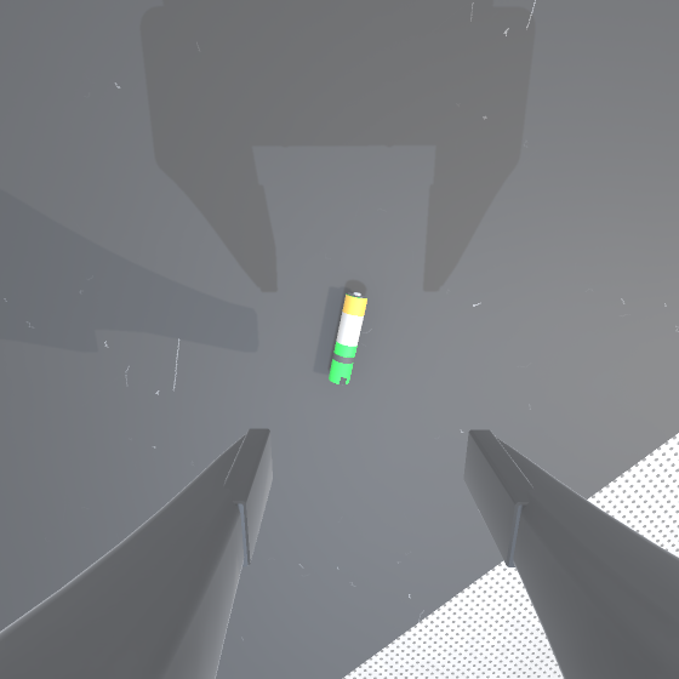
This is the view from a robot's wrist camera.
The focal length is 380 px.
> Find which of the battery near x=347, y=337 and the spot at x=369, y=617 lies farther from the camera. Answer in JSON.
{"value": "spot at x=369, y=617"}
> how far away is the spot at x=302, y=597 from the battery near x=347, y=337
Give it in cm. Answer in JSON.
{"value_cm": 17.1}
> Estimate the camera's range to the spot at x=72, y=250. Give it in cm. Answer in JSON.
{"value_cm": 17.9}
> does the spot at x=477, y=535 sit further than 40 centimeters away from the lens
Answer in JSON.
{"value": false}
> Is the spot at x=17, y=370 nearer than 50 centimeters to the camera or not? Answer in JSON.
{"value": true}
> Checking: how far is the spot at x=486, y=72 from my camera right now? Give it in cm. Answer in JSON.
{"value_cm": 16.2}
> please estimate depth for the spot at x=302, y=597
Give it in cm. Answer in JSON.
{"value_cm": 23.6}
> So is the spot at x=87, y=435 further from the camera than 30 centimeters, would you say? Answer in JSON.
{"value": false}
